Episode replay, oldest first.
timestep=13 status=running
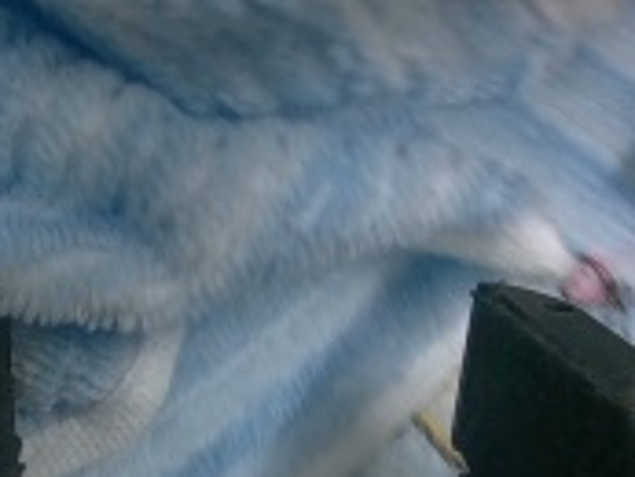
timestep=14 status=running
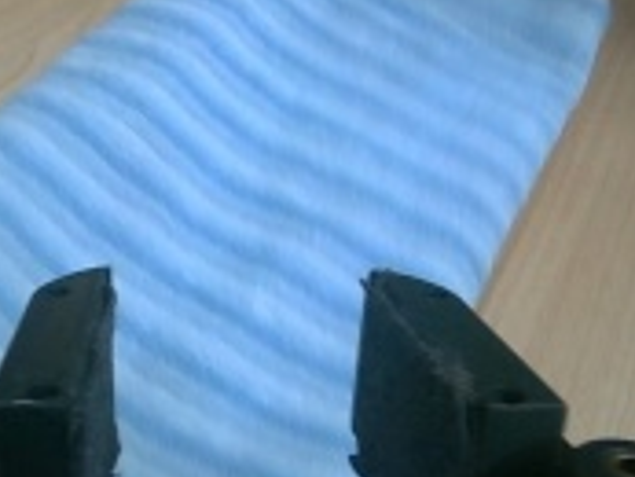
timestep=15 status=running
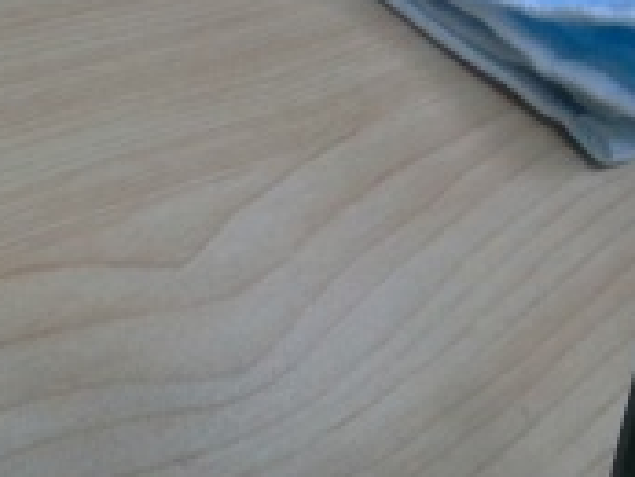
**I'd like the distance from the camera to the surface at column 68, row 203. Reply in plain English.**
Looks like 15.3 centimeters.

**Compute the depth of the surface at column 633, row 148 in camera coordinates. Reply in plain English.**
20.0 centimeters.

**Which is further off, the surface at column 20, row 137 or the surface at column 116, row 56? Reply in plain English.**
Probably the surface at column 116, row 56.

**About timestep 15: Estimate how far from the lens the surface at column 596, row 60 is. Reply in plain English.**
Looks like 19.4 centimeters.

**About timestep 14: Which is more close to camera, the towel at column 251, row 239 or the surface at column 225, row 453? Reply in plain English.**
The surface at column 225, row 453, I think.

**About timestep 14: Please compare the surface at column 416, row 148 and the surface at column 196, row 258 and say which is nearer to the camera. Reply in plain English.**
The surface at column 196, row 258 is closer to the camera.

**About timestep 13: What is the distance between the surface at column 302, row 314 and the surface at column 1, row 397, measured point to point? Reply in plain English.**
It's about 4.5 centimeters.

